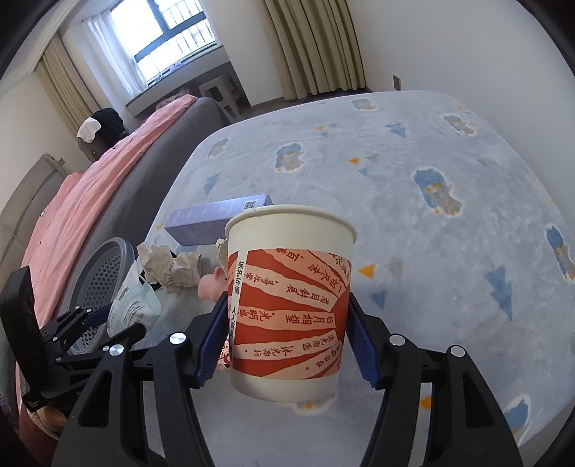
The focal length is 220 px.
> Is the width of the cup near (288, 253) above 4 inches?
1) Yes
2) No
2)
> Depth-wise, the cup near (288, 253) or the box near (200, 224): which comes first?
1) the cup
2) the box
1)
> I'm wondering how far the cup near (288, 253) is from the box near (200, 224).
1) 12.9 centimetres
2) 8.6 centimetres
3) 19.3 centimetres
3)
